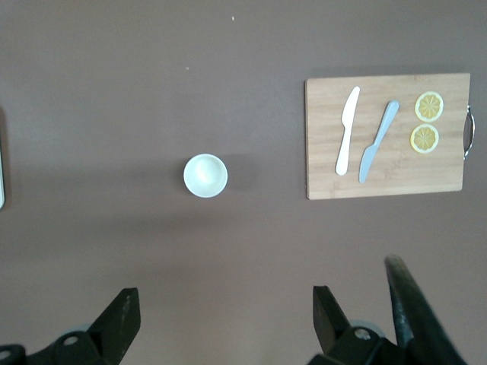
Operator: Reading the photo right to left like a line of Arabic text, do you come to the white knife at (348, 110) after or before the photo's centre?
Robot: before
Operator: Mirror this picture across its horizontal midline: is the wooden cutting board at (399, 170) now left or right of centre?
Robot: right
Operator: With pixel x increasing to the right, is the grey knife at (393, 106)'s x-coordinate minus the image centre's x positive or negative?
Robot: positive
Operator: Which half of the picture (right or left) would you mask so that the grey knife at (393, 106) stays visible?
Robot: left
